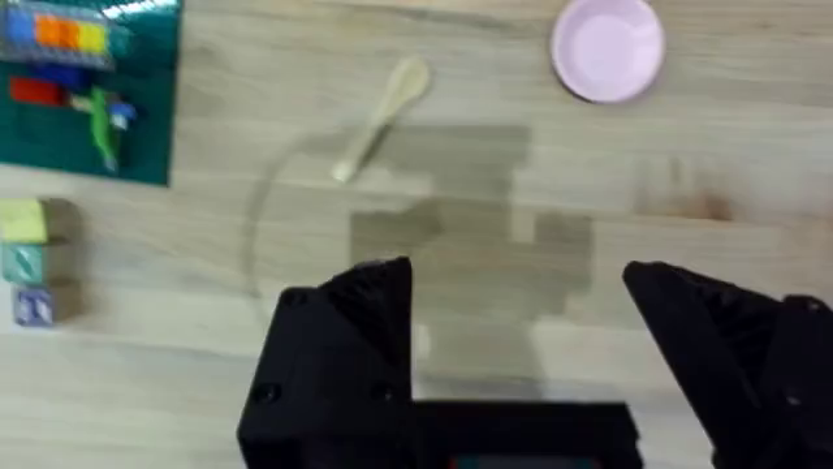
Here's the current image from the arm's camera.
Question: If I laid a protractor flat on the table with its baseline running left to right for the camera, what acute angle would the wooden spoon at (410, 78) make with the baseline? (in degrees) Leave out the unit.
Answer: 50

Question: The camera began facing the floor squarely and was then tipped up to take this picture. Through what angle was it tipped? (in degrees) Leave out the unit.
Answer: 5

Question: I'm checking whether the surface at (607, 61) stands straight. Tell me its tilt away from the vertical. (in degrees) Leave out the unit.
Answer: 89

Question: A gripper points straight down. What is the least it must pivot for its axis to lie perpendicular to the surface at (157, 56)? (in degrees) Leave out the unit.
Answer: 3

